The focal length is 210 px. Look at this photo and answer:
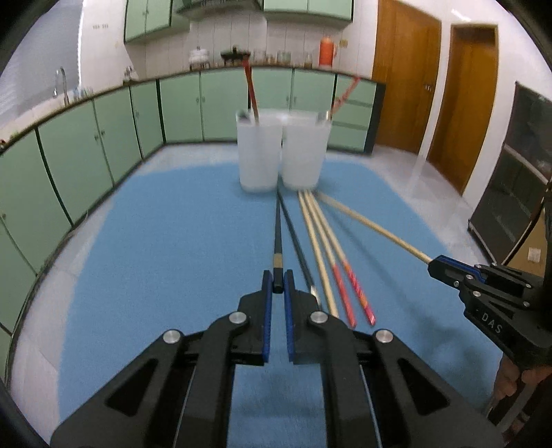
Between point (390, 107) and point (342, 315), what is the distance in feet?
8.56

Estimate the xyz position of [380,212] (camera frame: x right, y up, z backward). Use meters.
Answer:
(0.177, 0.024, -0.334)

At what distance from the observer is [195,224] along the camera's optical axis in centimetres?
28.8

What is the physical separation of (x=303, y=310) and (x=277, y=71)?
1.87 m

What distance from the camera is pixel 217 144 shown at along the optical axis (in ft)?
6.21

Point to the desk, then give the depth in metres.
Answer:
(154, 241), 0.256 metres

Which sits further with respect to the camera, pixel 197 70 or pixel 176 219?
pixel 197 70

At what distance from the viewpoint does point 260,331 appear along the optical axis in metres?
0.07

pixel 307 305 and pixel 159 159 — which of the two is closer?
pixel 307 305

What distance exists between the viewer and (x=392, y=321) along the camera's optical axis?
0.19 metres

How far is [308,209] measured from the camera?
0.33 meters

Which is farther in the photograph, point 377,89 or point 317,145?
point 377,89

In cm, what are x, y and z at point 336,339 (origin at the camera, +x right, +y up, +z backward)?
(2.0, -3.9, -6.3)

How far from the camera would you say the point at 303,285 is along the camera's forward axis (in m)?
0.22

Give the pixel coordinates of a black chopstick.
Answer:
[277, 238]

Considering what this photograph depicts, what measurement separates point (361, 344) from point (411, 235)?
0.29 m

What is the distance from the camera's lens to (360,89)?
4.715 feet

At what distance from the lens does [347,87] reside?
1441 mm

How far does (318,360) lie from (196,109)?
209.9cm
